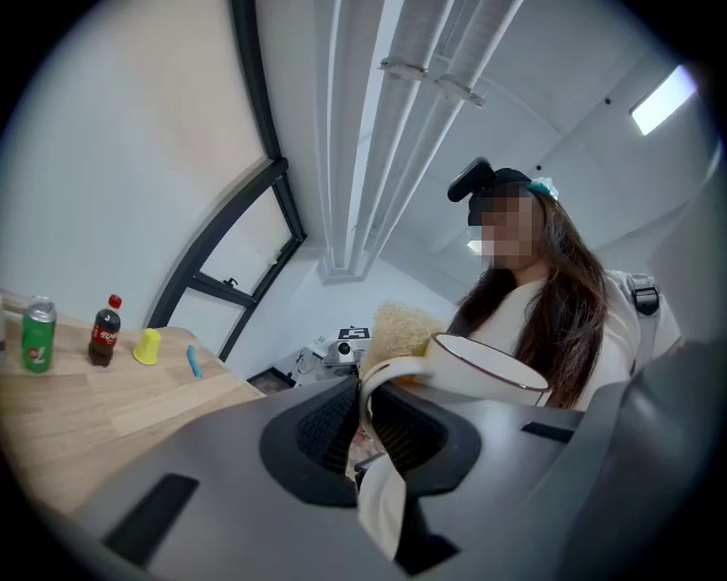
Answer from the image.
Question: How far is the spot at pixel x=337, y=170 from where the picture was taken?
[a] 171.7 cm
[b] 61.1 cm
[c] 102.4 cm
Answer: c

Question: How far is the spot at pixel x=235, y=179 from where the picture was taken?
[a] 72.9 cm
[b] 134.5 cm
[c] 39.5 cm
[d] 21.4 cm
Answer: a

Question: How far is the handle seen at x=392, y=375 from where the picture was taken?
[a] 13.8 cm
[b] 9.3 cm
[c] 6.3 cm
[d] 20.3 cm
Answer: b

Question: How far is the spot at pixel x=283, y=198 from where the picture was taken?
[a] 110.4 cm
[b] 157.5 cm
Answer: a

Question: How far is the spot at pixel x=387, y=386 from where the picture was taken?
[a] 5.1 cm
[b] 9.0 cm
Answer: b

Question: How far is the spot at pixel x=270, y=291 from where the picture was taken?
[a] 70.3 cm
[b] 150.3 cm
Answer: b

